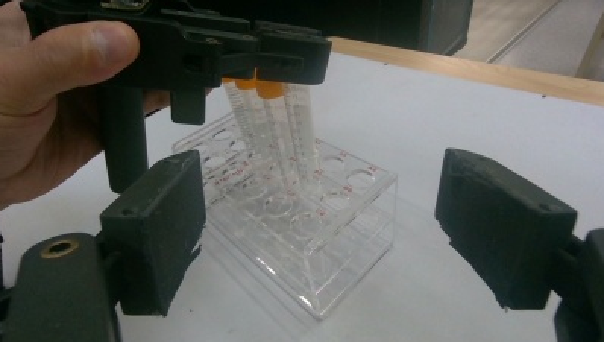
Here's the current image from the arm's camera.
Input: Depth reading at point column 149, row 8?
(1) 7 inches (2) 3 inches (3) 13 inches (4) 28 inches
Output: (1)
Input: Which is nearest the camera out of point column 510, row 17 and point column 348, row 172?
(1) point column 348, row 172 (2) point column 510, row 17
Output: (1)
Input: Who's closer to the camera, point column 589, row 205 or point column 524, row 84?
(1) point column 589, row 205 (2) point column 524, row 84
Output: (1)
